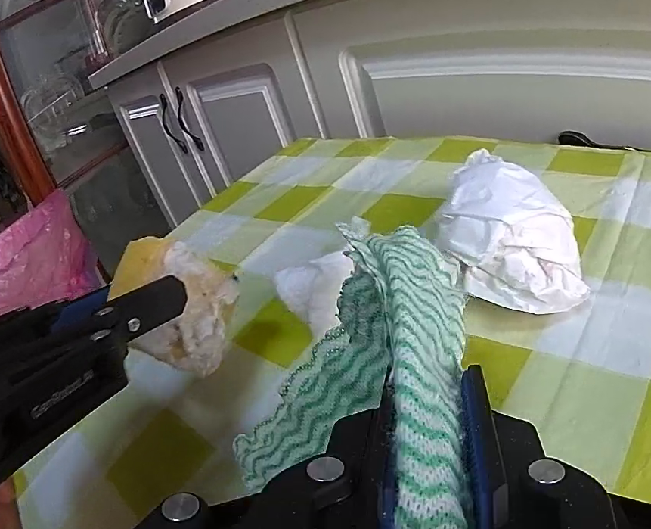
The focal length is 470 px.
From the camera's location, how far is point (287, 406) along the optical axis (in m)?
0.155

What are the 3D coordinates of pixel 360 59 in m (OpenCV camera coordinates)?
(0.030, -0.224, 0.477)

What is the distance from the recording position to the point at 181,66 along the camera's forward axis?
72.4 cm

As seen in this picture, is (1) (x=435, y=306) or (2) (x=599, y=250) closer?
(1) (x=435, y=306)

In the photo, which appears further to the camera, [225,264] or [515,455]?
[225,264]

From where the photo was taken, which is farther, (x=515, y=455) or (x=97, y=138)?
(x=97, y=138)

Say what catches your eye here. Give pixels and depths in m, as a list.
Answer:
- green-and-white wavy cloth [419,343]: 0.102 m
- larger wad [513,237]: 0.180 m

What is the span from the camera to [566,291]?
0.190 metres

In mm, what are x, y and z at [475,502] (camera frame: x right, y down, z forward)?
(24, 42, 71)

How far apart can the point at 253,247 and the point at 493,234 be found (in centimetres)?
22.8

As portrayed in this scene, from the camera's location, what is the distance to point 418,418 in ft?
0.286

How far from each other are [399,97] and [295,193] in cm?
15.6

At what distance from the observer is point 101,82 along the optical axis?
3.195 ft

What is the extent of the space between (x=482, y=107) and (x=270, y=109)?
0.328m

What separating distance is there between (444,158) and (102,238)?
118.8 centimetres

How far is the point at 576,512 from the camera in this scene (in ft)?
0.184

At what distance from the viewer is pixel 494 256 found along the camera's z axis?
18.5 centimetres

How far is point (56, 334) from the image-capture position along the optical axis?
144 millimetres
